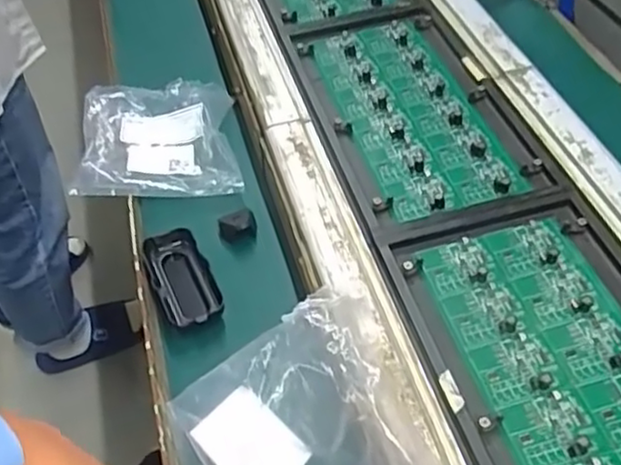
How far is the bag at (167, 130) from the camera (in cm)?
74.6
